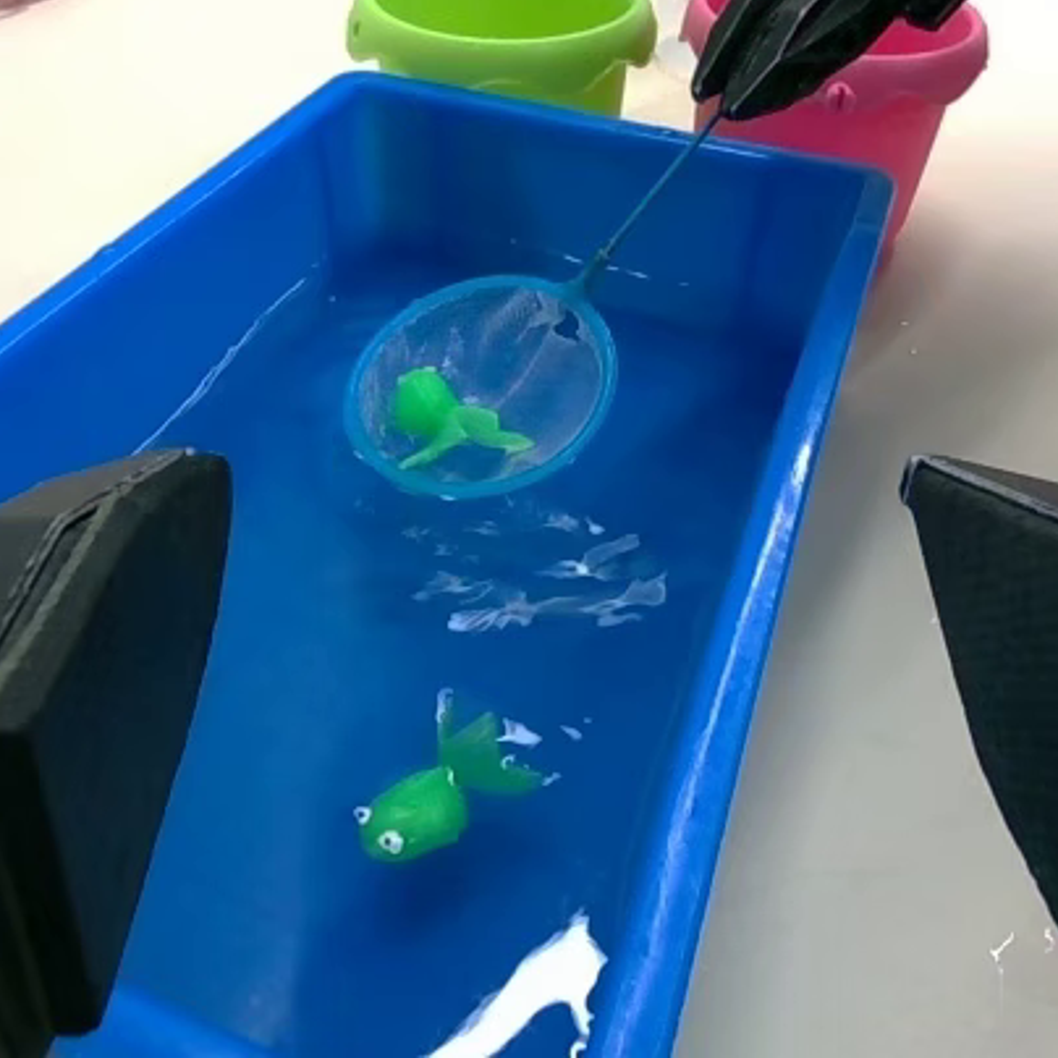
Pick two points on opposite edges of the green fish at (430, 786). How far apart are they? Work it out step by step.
True size ≈ 3.8 cm
Edges: (361, 841), (498, 735)
Size in the image = √((498 - 361)² + (841 - 735)²) = 173 px
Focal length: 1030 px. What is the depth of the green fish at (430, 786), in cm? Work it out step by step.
Distance from the camera = focal length × true size / size in the image = 1030 × 3.8 / 173 = 22.6 cm
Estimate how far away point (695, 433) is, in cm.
32.3
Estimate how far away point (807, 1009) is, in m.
0.207
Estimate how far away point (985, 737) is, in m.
0.089
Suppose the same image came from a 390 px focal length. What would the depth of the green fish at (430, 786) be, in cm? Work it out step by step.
Distance from the camera = focal length × true size / size in the image = 390 × 3.8 / 173 = 8.6 cm
